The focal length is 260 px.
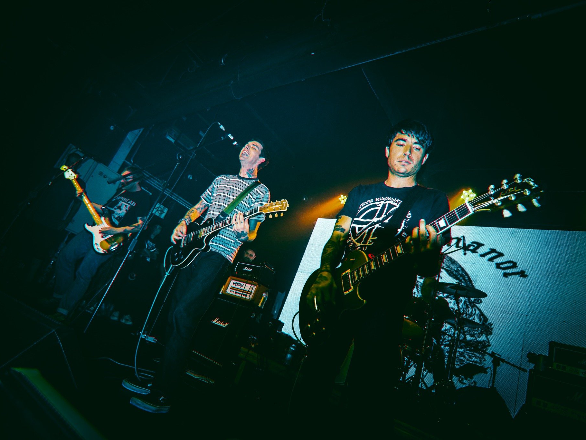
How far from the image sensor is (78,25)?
220 inches

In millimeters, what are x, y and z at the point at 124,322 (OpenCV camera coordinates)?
(-3472, 2095, 5174)

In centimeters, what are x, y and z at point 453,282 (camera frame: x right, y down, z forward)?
(297, 117, 490)

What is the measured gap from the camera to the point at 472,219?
5.22m

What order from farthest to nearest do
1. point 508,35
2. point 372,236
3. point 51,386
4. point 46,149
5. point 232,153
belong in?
point 232,153, point 46,149, point 508,35, point 372,236, point 51,386

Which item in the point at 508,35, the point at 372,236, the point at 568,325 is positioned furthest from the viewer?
the point at 568,325

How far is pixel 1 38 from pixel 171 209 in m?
5.46

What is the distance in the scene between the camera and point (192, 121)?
8.14 m

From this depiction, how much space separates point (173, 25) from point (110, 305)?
598cm

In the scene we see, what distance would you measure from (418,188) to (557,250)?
13.1 feet

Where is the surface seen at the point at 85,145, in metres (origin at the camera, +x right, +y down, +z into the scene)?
(-5.32, -1.89, 6.41)

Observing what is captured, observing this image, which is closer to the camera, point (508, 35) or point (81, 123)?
point (508, 35)

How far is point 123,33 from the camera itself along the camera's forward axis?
576 centimetres

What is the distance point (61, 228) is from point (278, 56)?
614 centimetres

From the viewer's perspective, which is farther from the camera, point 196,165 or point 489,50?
point 196,165

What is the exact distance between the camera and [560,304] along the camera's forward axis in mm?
4097

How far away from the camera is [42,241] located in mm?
5475

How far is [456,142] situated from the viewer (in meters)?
4.95

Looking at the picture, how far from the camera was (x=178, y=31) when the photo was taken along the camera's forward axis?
5524mm

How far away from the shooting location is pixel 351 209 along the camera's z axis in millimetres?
2375

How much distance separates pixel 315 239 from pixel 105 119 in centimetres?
652

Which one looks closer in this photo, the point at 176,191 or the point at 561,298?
the point at 561,298

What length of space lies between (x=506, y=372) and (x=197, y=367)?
4.60m
